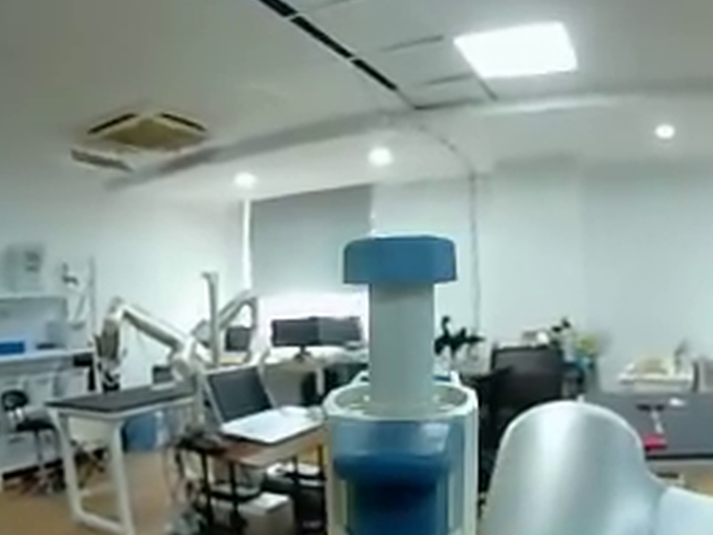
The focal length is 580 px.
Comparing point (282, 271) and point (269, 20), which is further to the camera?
point (282, 271)

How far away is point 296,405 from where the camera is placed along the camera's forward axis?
5541 millimetres

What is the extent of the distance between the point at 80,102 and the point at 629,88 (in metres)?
3.519

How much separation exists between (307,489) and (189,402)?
947 millimetres

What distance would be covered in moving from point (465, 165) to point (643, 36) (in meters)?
2.668

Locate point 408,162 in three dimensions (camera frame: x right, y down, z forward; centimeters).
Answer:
(45.2, -94.0, 509.9)

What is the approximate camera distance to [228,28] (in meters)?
2.701

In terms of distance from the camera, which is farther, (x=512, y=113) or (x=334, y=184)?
(x=334, y=184)

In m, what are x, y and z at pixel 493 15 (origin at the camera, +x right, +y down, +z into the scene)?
(0.646, -1.263, 2.619)

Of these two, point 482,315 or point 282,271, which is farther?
point 282,271

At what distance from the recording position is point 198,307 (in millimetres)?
6162

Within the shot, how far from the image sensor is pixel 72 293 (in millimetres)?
4721

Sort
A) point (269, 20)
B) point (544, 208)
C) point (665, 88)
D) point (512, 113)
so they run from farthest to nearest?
1. point (544, 208)
2. point (512, 113)
3. point (665, 88)
4. point (269, 20)

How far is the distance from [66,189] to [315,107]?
2568 millimetres

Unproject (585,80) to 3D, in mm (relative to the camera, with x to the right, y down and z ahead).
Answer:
(1422, -1221, 3349)

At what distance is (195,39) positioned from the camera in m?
2.778

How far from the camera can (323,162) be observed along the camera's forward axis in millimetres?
5045

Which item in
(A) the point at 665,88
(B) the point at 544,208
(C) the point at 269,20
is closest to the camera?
(C) the point at 269,20

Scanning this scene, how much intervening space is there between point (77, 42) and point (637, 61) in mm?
3087

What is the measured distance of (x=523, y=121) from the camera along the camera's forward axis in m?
3.950

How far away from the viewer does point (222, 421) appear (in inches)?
87.75

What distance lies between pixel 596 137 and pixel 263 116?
257.2cm

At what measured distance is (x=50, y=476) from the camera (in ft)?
12.596
